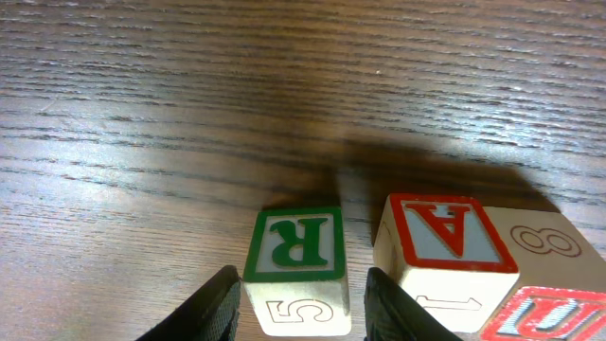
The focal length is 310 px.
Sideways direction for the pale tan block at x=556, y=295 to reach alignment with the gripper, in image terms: left.
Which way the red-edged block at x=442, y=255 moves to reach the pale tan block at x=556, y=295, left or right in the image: right.
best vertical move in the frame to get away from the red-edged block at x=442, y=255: down
